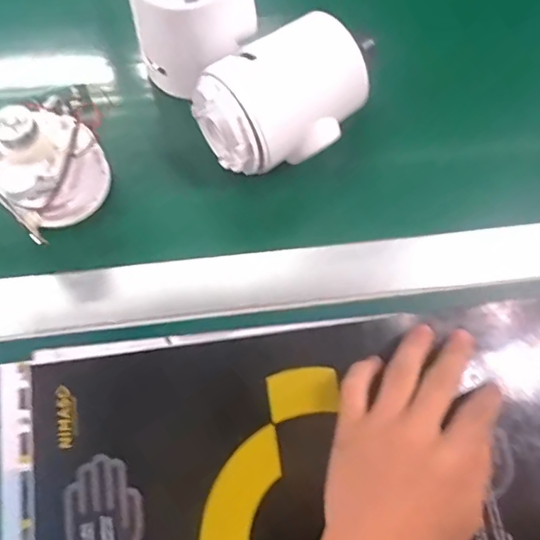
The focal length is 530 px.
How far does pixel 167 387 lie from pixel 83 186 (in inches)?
10.98

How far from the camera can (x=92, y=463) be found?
1.071 ft

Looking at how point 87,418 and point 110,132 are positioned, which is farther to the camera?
point 87,418

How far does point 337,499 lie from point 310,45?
0.922ft

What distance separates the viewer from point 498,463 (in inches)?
13.29

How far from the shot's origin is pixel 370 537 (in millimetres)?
282

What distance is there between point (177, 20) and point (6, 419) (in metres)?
0.27

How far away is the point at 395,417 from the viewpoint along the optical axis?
0.31 metres

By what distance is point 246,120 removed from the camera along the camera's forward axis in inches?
13.07

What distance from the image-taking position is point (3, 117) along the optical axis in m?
0.31

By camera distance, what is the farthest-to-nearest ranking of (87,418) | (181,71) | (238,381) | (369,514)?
(238,381)
(87,418)
(181,71)
(369,514)

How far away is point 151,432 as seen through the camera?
0.56 meters

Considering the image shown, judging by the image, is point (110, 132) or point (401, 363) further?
point (110, 132)

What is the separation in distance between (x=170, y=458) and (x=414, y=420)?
0.33 m

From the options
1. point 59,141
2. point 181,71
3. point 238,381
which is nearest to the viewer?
point 59,141

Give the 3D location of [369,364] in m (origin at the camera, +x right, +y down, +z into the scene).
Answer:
(0.064, 0.060, 0.341)

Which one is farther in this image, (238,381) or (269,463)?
(238,381)

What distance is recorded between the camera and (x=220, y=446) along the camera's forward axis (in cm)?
58.2

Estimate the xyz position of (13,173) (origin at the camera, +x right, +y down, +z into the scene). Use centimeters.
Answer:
(-15.5, -5.8, 32.1)

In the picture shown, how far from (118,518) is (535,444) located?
26.0cm

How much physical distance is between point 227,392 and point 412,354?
0.29 m

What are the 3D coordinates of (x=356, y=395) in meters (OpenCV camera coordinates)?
(0.054, 0.078, 0.333)

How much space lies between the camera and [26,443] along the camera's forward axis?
32.4cm
